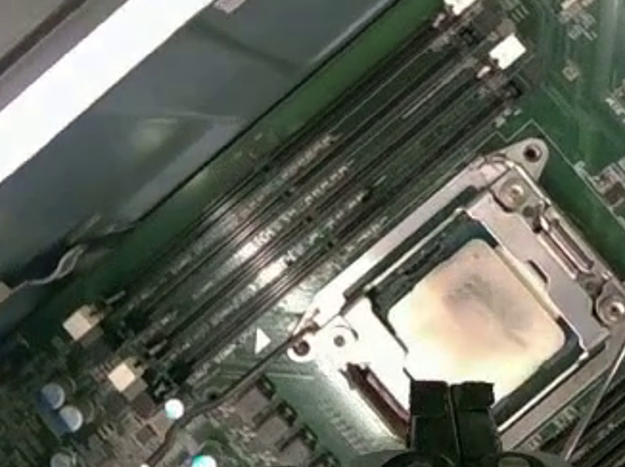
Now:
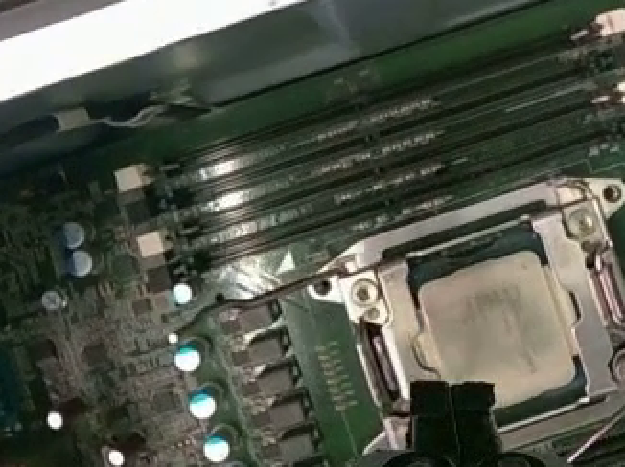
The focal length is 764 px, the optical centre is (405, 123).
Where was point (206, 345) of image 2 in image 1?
[217, 446]
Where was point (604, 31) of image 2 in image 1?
[457, 8]
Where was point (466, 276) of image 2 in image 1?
[427, 286]
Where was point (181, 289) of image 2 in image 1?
[172, 405]
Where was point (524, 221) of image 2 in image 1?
[459, 213]
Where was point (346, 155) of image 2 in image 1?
[273, 219]
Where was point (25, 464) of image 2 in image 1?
out of view
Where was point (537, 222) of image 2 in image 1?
[472, 209]
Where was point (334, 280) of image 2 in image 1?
[309, 338]
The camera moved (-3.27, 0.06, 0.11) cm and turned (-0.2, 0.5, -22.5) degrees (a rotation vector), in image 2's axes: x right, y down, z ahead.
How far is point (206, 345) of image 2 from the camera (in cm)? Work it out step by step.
Same point in image 1: (217, 446)
Lens distortion: small
Without the rotation = (217, 446) rotated by (0.2, -0.5, 22.5) degrees = (101, 346)
Shift in x = 101 − 206 = -105 px
Pixels from centre = 101 − 405 = -304 px
Depth = (focal length × move right − pixels from centre × move ahead) ÷ shift = (764 × (-3.27) − (-304) × 0.11) ÷ (-105) = (-2498.28 − (-33.44)) ÷ (-105) = -2464.84 ÷ (-105) = 23.5 cm
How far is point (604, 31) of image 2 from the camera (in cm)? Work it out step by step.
Same point in image 1: (457, 8)
Lens distortion: small
Without the rotation = (457, 8) rotated by (0.2, -0.5, 22.5) degrees = (491, 33)
Shift in x = 491 − 604 = -113 px
Pixels from centre = 491 − 405 = 86 px
Depth = (focal length × move right − pixels from centre × move ahead) ÷ shift = (764 × (-3.27) − 86 × 0.11) ÷ (-113) = (-2498.28 − 9.46) ÷ (-113) = -2507.74 ÷ (-113) = 22.2 cm
